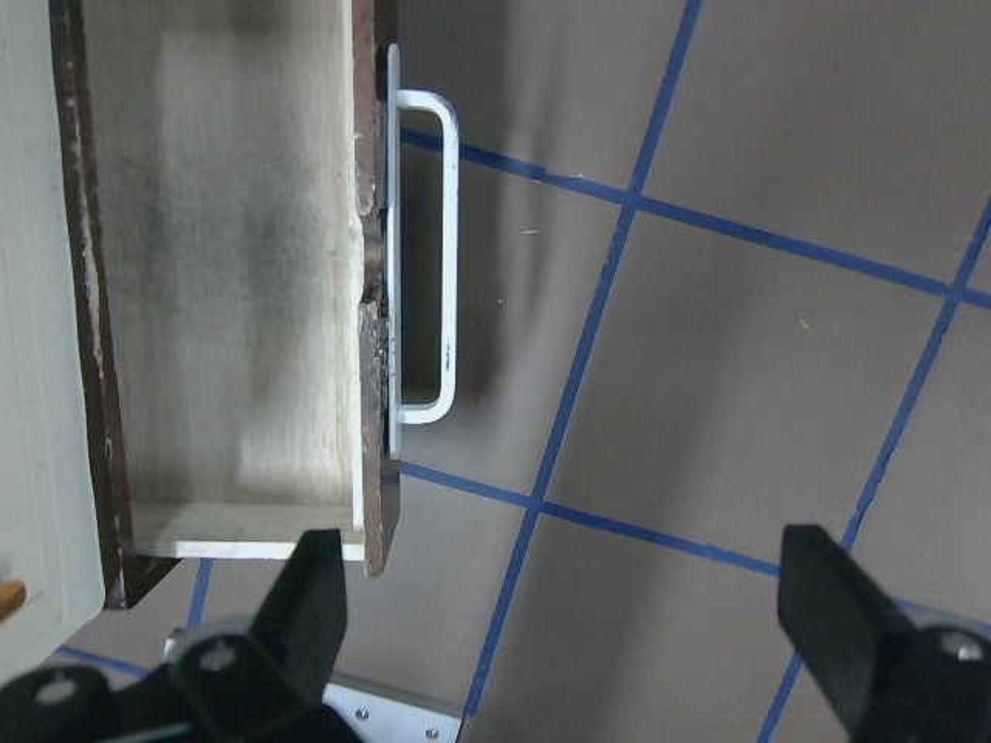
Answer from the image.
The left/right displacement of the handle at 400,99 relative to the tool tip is 6.7 cm left.
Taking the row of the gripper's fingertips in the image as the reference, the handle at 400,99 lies above it.
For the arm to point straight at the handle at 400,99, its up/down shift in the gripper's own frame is 12.5 cm up.
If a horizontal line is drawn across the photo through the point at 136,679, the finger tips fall above it.
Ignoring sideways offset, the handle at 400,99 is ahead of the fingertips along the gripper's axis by 21.4 cm.
